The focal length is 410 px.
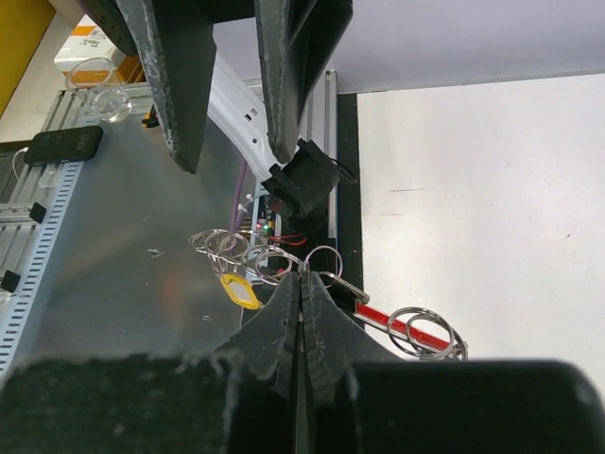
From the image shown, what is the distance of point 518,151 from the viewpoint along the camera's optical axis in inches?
23.99

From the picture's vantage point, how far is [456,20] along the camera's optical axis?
2.136 feet

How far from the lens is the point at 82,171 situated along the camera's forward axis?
28.93 inches

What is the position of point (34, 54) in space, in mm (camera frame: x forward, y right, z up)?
(2345, -1543, 993)

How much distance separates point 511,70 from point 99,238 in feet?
2.510

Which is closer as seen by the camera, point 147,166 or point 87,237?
point 87,237

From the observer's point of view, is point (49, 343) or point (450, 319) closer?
point (450, 319)

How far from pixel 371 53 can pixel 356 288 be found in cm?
43.1

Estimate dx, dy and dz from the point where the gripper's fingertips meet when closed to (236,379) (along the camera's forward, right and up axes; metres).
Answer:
(-0.115, -0.005, 0.006)

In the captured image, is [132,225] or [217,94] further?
[132,225]

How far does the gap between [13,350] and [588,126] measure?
91.6 cm

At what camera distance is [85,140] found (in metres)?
0.754

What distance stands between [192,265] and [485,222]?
424mm

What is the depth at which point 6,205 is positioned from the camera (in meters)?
0.707

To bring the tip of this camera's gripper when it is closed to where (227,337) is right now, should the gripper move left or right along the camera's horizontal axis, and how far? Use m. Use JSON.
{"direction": "left", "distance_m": 0.100}

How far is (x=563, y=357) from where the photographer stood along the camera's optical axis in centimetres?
46.5

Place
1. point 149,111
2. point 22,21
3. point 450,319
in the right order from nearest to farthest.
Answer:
point 450,319
point 149,111
point 22,21

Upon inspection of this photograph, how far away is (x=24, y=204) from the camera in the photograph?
696 mm

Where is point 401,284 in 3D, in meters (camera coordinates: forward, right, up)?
(0.540, 0.131, -0.076)

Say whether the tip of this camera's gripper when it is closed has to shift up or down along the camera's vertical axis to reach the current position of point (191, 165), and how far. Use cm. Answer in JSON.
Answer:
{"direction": "up", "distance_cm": 4.2}

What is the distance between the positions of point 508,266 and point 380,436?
56.6cm

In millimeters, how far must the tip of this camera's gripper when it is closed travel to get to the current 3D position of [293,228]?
437

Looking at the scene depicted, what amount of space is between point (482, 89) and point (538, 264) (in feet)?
1.053

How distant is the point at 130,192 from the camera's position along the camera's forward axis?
2.275 feet

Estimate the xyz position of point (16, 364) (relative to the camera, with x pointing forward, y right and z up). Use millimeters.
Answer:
(576, -407, -196)

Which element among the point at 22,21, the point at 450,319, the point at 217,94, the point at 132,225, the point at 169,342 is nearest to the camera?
the point at 217,94

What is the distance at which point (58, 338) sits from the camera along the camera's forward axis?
0.585 metres
